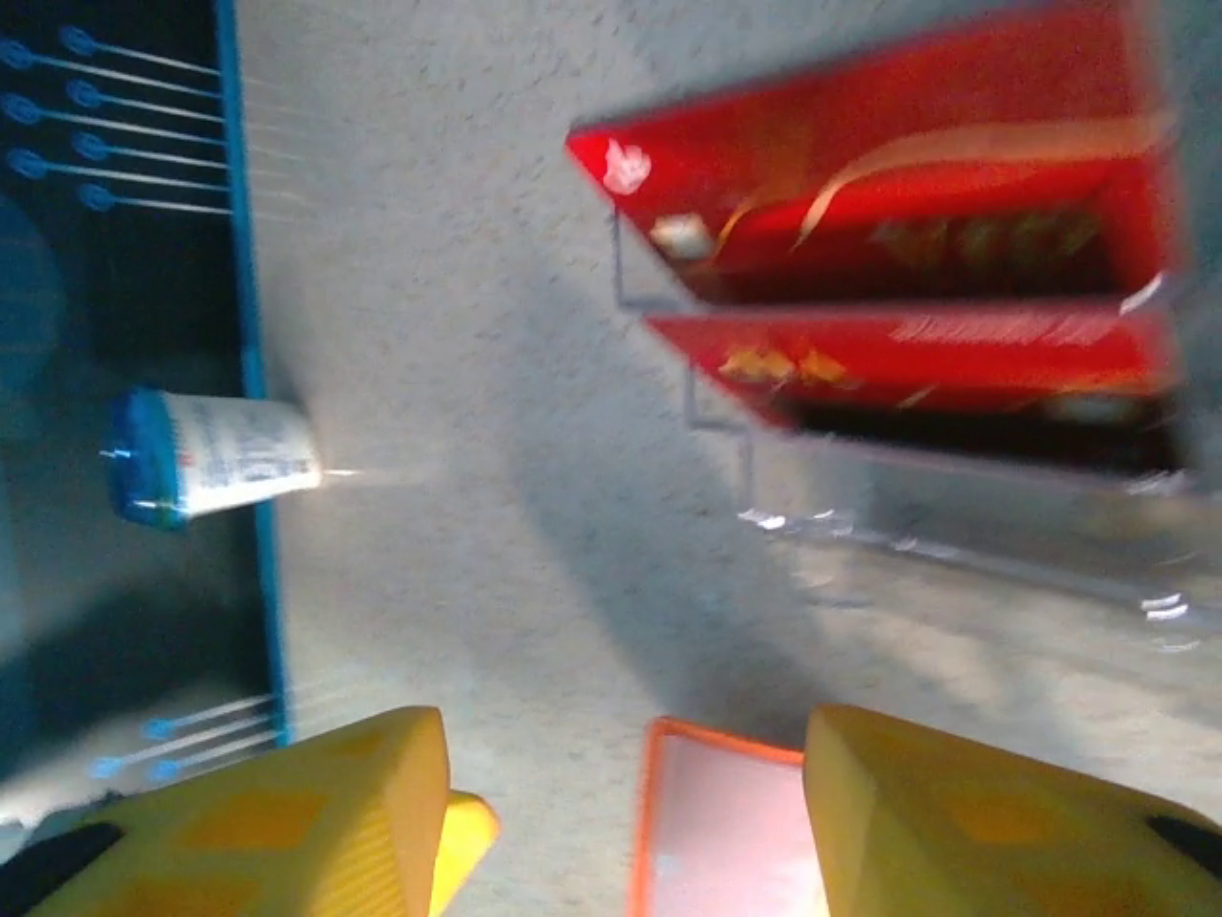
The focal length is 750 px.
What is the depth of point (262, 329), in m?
0.576
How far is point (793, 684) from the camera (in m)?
0.243
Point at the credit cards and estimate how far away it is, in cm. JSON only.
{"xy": [917, 213], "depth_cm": 10.6}
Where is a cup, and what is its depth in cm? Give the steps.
Position in the image: (201, 461)
Edge pixels: (195, 396), (225, 511)
Size in pixels = sqrt((225 - 195)**2 + (511 - 396)**2) = 119 px
Real size ~ 7.6 cm
Distance from the camera = focal length * real size / size in pixels = 750 * 7.6 / 119 = 47.9 cm
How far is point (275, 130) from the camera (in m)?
0.515
